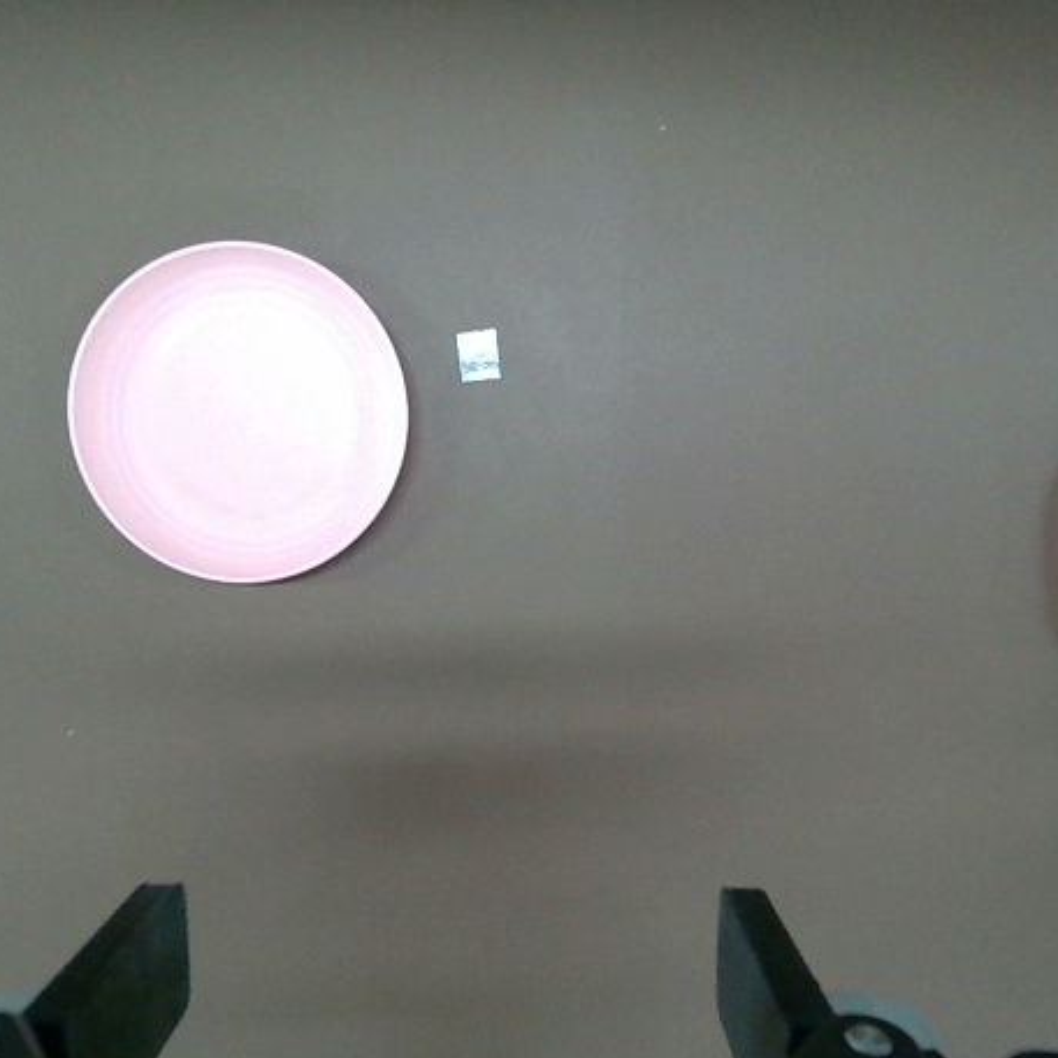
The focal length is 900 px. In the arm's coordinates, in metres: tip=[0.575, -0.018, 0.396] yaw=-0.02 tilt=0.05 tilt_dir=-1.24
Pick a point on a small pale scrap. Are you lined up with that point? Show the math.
Small pale scrap: at (476, 346)
Where the gripper would land: (487, 581)
Error right in the image ≈ -0.004 m
Error up in the image ≈ 0.145 m
Image right, in the arm's axes = (cos(yaw), sin(yaw)) = (cos(-0.02), sin(-0.02)) = (1.000, -0.020)
Image up, in the arm's axes = (-sin(yaw), cos(yaw)) = (0.020, 1.000)
Move = error right * image right + error up * image up = -0.004 * (1.000, -0.020) + 0.145 * (0.020, 1.000) = (-0.001, 0.145) m
Goal = tip + move = (0.575, -0.018) + (-0.001, 0.145) = (0.574, 0.127) m
Distance to move = sqrt((-0.001)^2 + 0.145^2) = 0.145 m
Lined up (within 0.02 m)? 0.145 >= 0.02, so no
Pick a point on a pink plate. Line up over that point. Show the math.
Pink plate: at (235, 388)
Where the gripper would land: (487, 581)
Error right in the image ≈ -0.149 m
Error up in the image ≈ 0.121 m
Image right, in the arm's axes = (cos(yaw), sin(yaw)) = (cos(-0.02), sin(-0.02)) = (1.000, -0.020)
Image up, in the arm's axes = (-sin(yaw), cos(yaw)) = (0.020, 1.000)
Move = error right * image right + error up * image up = -0.149 * (1.000, -0.020) + 0.121 * (0.020, 1.000) = (-0.147, 0.124) m
Goal = tip + move = (0.575, -0.018) + (-0.147, 0.124) = (0.428, 0.106) m
Distance to move = sqrt((-0.147)^2 + 0.124^2) = 0.192 m
Lined up before the move (within 0.02 m)? 0.192 >= 0.02, so no
